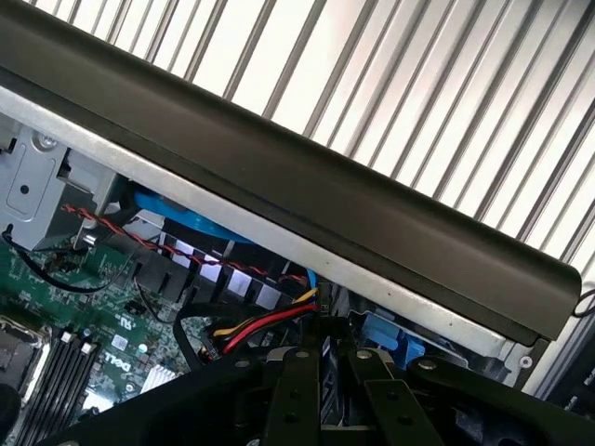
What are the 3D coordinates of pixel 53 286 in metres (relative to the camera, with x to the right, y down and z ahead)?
(-0.225, 0.055, 0.335)

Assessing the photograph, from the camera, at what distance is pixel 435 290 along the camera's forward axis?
14.9 centimetres

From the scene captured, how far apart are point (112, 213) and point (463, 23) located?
1.000 feet

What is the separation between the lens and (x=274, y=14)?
1.037ft

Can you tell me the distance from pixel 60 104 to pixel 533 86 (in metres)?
0.339

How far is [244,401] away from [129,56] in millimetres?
152

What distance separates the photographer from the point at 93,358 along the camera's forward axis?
332 mm

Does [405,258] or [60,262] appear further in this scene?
[60,262]

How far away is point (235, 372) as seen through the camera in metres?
0.096

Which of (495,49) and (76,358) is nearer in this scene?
(495,49)

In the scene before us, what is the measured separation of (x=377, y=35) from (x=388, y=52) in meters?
0.017

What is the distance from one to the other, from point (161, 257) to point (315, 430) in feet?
0.640

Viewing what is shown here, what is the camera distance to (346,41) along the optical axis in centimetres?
31.3

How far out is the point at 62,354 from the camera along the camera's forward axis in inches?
13.19

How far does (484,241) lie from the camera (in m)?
0.147

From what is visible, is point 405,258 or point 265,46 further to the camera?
point 265,46

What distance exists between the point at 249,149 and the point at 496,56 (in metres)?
0.263

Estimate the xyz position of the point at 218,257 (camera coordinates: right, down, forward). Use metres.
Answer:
(-0.048, 0.019, 0.226)

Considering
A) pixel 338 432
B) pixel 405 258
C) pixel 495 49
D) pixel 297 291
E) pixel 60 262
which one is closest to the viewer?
pixel 338 432

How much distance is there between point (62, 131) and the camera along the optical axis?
0.530 feet

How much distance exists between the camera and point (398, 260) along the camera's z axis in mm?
149

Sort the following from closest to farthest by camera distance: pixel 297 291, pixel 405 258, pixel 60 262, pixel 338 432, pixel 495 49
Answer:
pixel 338 432 < pixel 405 258 < pixel 297 291 < pixel 495 49 < pixel 60 262

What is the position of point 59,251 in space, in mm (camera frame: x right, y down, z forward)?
(-202, 21, 308)
